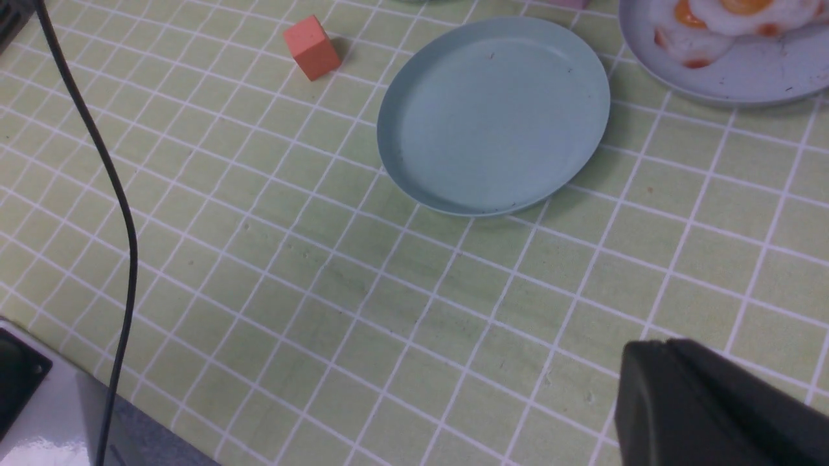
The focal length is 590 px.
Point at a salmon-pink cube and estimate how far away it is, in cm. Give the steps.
Position in the image: (315, 55)
Opposite edges: (294, 58), (329, 38)
Apparent span = sqrt((329 - 294)^2 + (58 - 38)^2) = 40 px
Physical span: about 3.6 cm
Distance from the camera = focal length * physical span / apparent span = 590 * 3.6 / 40 = 53.1 cm
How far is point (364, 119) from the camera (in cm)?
52.2
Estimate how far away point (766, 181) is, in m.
0.400
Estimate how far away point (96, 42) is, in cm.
68.3
